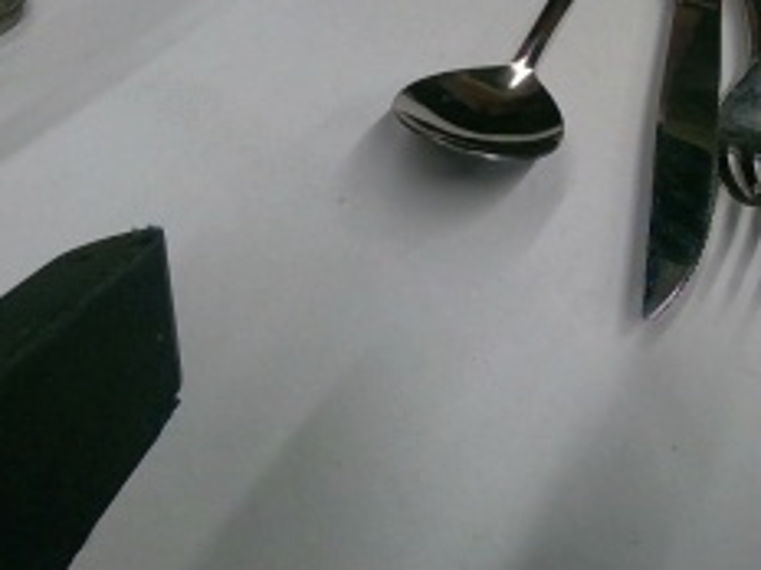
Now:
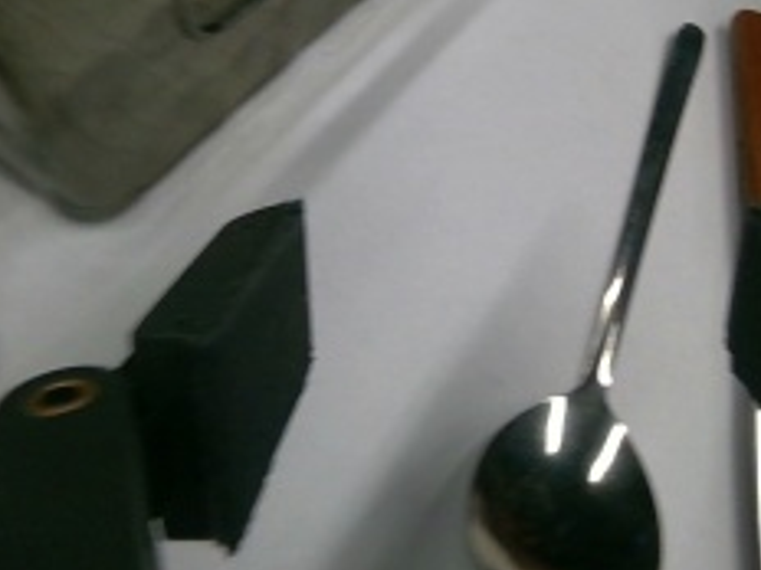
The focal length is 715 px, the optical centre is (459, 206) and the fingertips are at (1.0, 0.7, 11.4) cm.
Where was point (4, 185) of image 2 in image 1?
out of view
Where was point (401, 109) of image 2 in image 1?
out of view
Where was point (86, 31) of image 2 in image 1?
out of view
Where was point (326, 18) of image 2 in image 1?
out of view
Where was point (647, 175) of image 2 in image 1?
out of view
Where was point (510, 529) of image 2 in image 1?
[434, 104]
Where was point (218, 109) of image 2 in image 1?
out of view
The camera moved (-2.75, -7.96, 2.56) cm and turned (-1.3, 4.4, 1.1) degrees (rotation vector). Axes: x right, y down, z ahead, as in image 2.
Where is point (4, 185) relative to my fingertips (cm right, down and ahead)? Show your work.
Match in image 1: out of view, so can't triangulate
Estimated depth ≈ 16.0 cm
Right of the camera = (x - centre x) × depth / focal length = (4 - 459) × 16.0 / 715 = -10.2 cm
Down from the camera = (y - centre y) × depth / focal length = (185 - 206) × 16.0 / 715 = -0.5 cm
Offset = (right, down, depth) - fingertips = (-10.2, -0.5, 16.0) - (1.0, 0.7, 11.4) = (-11.2, -1.2, 4.6) cm
Is that point where the fingertips would close? no
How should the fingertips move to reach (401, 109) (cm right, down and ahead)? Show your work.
Match in image 1: out of view, so can't triangulate
Estimated depth ≈ 19.3 cm
Right of the camera = (x - centre x) × depth / focal length = (401 - 459) × 19.3 / 715 = -1.6 cm
Down from the camera = (y - centre y) × depth / focal length = (109 - 206) × 19.3 / 715 = -2.6 cm
Offset = (right, down, depth) - fingertips = (-1.6, -2.6, 19.3) - (1.0, 0.7, 11.4) = (-2.6, -3.3, 7.9) cm
Is that point where the fingertips would close? no
